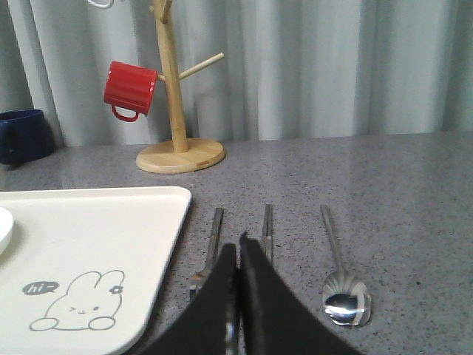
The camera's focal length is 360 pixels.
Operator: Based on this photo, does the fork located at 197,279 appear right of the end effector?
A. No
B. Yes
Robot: A. No
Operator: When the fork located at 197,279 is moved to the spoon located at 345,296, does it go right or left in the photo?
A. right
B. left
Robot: A. right
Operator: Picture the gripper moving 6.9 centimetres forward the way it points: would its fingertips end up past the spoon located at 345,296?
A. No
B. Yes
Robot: A. No
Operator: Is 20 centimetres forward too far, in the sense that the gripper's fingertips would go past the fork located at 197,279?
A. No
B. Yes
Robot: B. Yes
